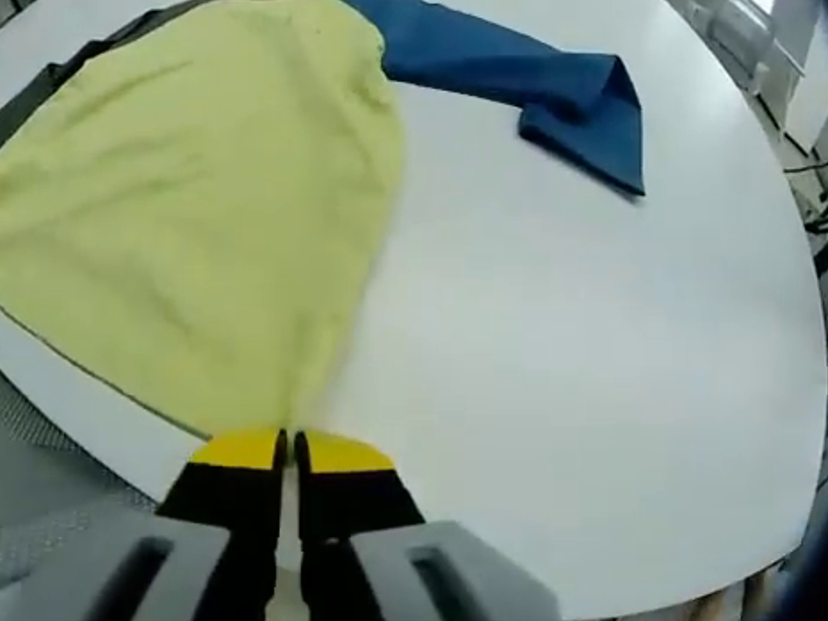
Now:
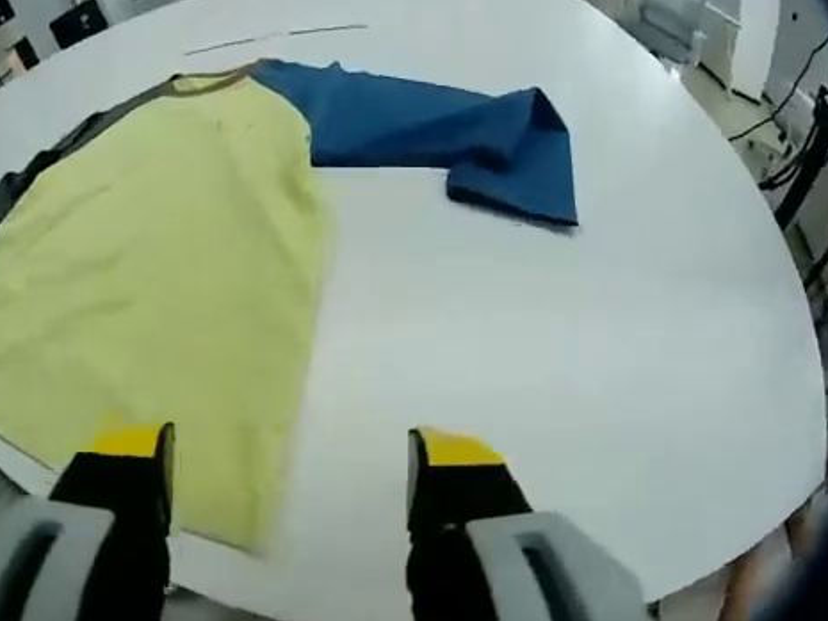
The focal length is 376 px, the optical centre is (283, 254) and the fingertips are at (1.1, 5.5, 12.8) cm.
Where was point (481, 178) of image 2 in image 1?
[554, 124]
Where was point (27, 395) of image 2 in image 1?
[50, 278]
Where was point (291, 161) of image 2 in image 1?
[362, 67]
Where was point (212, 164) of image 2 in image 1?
[277, 61]
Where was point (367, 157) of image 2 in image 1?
[441, 80]
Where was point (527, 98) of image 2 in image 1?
[607, 62]
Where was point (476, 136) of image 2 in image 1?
[552, 83]
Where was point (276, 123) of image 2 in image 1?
[348, 32]
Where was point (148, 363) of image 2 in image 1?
[191, 251]
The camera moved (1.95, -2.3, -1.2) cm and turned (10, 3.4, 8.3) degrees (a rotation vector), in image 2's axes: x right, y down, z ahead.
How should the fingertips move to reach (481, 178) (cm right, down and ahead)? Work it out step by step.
Same point in image 1: (554, 124)
Lens distortion: too large to triangulate
Depth by eye ≈ 21.3 cm
Right of the camera ≈ 12.6 cm
Down from the camera ≈ -4.8 cm
Offset = (right, down, depth) − fingertips = (12.6, -4.8, 21.3) − (1.1, 5.5, 12.8) = (11.5, -10.3, 8.5) cm
Between the fingers? no
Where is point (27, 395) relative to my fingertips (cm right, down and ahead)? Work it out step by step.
Same point in image 1: (50, 278)
Lens distortion: too large to triangulate
Depth by eye ≈ 19.7 cm
Right of the camera ≈ -17.2 cm
Down from the camera ≈ 9.5 cm
Offset = (right, down, depth) − fingertips = (-17.2, 9.5, 19.7) − (1.1, 5.5, 12.8) = (-18.3, 4.0, 6.9) cm
Between the fingers? no
